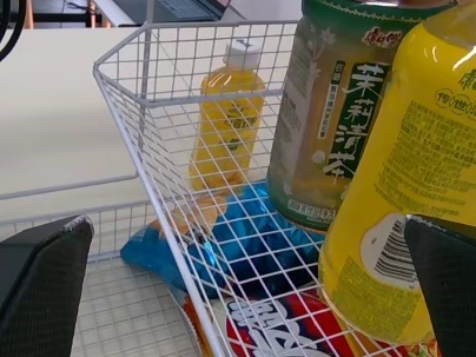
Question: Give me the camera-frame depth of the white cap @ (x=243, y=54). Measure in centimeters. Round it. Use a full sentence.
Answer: The distance from the camera to the white cap @ (x=243, y=54) is 38 cm.

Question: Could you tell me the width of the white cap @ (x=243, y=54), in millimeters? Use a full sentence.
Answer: The white cap @ (x=243, y=54) is approximately 28 mm in width.

